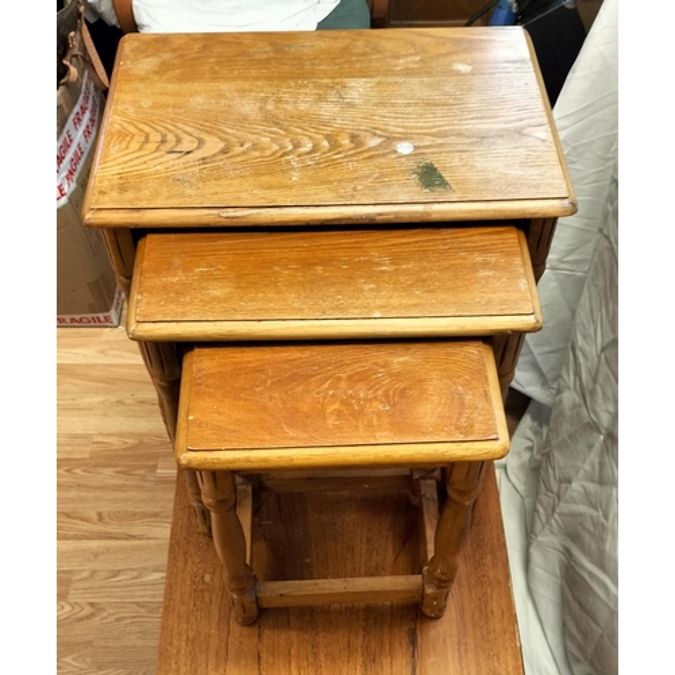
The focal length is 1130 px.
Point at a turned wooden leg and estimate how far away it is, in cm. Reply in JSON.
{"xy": [169, 409], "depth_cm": 137.7}
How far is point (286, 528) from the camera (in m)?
1.66
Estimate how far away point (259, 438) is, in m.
1.16
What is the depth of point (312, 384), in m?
1.21
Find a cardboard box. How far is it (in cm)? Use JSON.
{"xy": [76, 239], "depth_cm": 197.4}
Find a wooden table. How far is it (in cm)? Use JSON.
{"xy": [319, 161], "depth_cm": 128.1}
